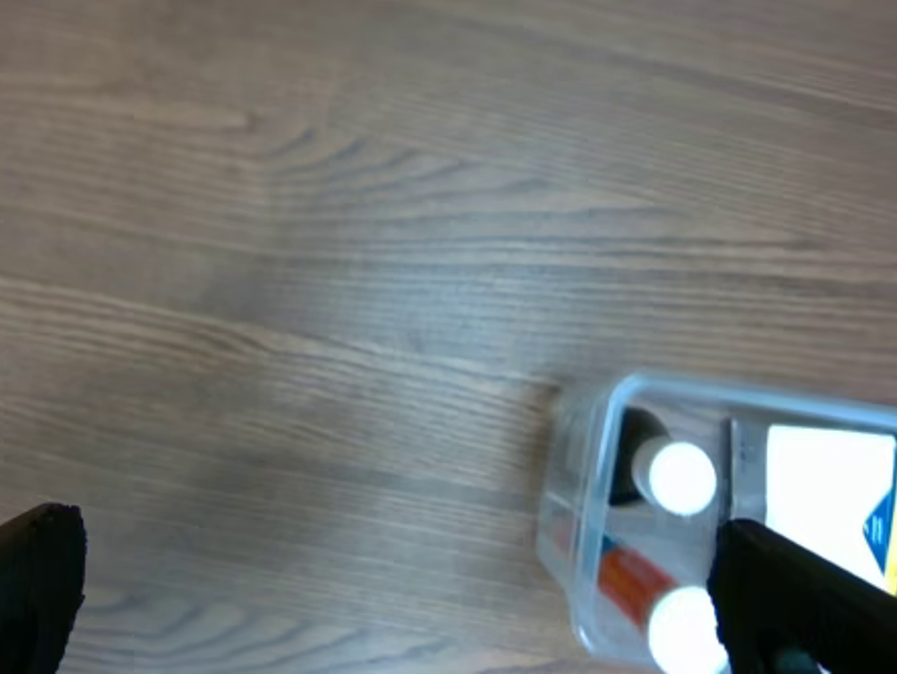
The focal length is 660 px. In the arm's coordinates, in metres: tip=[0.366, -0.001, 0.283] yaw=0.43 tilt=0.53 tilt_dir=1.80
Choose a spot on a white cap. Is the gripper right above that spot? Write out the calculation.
White cap: pixel (693, 636)
Where the gripper would land: (336, 399)
Offset right in the picture ≈ 0.137 m
Offset up in the picture ≈ -0.084 m
Picture right, in the arm's axes = (cos(yaw), sin(yaw)) = (cos(0.43), sin(0.43)) = (0.909, 0.417)
Picture up, in the arm's axes = (-sin(yaw), cos(yaw)) = (-0.417, 0.909)
Move = offset right × picture right + offset up × picture up = 0.137 × (0.909, 0.417) + (-0.084) × (-0.417, 0.909) = (0.160, -0.019) m
Target = tip + move = (0.366, -0.001) + (0.160, -0.019) = (0.526, -0.020) m
Length of the move = √(0.160² + (-0.019)²) = 0.161 m
Lined up (within 0.02 m)? 0.161 ≥ 0.02, so no
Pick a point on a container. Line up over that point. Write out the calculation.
Container: pixel (715, 417)
Where the gripper would land: (336, 399)
Offset right in the picture ≈ 0.234 m
Offset up in the picture ≈ -0.012 m
Picture right, in the arm's axes = (cos(yaw), sin(yaw)) = (cos(0.43), sin(0.43)) = (0.909, 0.417)
Picture up, in the arm's axes = (-sin(yaw), cos(yaw)) = (-0.417, 0.909)
Move = offset right × picture right + offset up × picture up = 0.234 × (0.909, 0.417) + (-0.012) × (-0.417, 0.909) = (0.218, 0.087) m
Target = tip + move = (0.366, -0.001) + (0.218, 0.087) = (0.584, 0.086) m
Length of the move = √(0.218² + 0.087²) = 0.235 m
Lined up before the move (within 0.02 m)? 0.235 ≥ 0.02, so no
